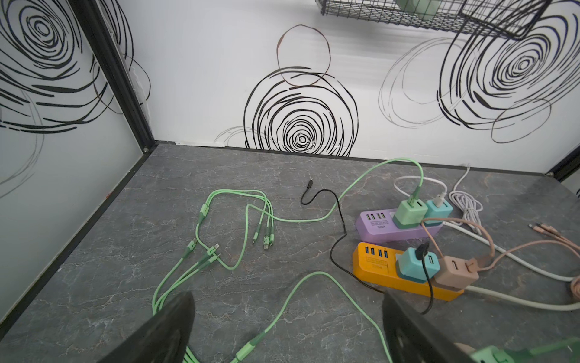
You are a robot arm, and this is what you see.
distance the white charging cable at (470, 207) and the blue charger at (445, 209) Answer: That's roughly 0.16 m.
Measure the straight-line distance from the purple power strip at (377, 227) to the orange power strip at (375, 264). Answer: 0.07 m
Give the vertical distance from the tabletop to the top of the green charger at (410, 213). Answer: Its top is 0.09 m up.
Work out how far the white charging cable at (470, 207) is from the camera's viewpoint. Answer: Somewhere near 0.45 m.
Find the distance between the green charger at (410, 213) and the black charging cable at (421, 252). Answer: About 0.08 m, straight-line.
